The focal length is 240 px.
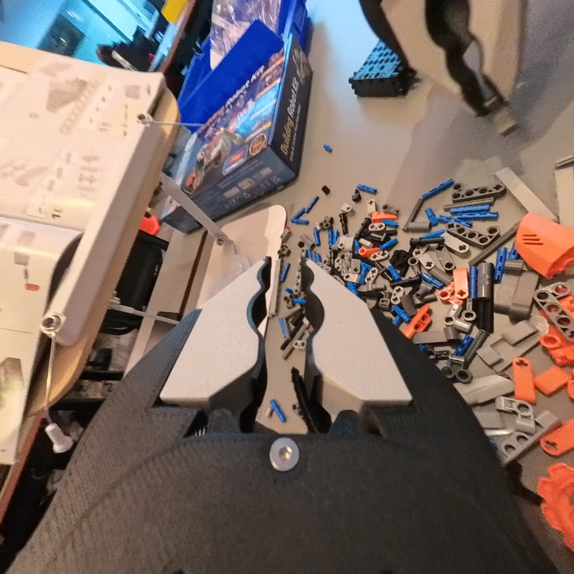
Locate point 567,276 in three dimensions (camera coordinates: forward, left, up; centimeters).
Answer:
(14.0, -16.4, 0.6)

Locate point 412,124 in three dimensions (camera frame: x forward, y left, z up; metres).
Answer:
(0.243, -0.127, 0.165)

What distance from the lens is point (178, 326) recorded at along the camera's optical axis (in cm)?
8.6

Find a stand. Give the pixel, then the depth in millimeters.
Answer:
(103, 251), 193 millimeters

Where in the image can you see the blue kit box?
[248,140]

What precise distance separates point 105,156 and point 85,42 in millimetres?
6700

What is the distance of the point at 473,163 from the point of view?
19.4cm

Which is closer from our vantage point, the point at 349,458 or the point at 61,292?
the point at 349,458

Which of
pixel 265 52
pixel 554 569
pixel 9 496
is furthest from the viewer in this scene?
pixel 9 496

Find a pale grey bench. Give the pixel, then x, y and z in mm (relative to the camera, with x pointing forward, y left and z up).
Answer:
[357, 102], at (308, -90, 236)

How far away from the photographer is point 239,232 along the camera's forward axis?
0.39 metres

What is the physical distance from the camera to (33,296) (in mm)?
170

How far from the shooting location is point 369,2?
0.548 feet

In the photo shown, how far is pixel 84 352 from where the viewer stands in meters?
0.19

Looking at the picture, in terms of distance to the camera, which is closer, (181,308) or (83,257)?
(83,257)

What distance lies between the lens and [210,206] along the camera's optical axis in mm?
426

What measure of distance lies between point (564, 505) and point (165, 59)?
269.0 centimetres

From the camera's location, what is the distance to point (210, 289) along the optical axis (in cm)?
38.5

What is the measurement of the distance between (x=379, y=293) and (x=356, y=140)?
0.658 feet

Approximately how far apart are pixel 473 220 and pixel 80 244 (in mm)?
299
